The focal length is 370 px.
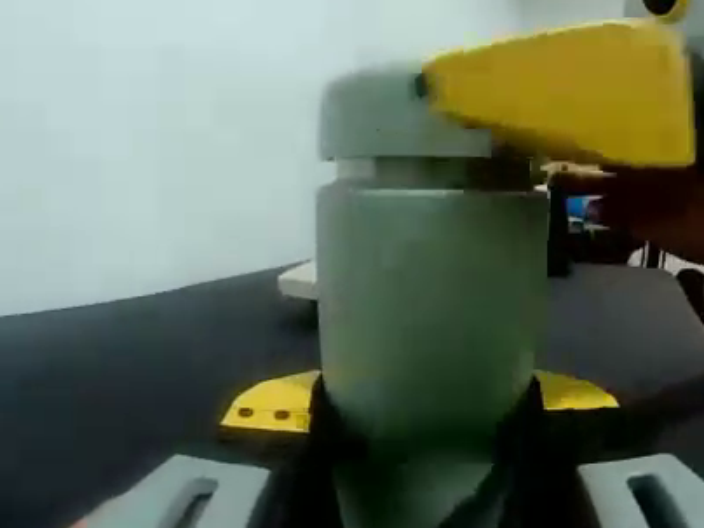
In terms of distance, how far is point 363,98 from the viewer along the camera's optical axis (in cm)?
6.5

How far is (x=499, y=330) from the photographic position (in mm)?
74

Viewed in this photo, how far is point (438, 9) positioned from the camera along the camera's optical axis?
3.509ft

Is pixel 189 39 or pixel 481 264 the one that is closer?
pixel 481 264

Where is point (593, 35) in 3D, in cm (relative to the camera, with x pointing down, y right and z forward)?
(-3.6, 3.7, 4.0)

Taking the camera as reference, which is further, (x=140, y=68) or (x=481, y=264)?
(x=140, y=68)

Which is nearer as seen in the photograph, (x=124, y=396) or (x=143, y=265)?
(x=124, y=396)

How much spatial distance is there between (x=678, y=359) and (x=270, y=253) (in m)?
0.66

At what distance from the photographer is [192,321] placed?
400 millimetres

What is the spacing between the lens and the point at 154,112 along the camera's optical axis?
477 mm

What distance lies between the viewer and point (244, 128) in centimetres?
61.7

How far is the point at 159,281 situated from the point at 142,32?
0.39 metres

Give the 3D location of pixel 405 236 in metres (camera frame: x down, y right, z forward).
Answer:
(-0.005, 0.010, 0.069)

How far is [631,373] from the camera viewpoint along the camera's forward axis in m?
0.22

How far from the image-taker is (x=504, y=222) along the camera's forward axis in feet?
0.22

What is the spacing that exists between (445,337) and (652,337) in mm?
334

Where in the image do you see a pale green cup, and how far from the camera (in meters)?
(426, 352), 0.074 meters

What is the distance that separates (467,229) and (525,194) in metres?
0.02
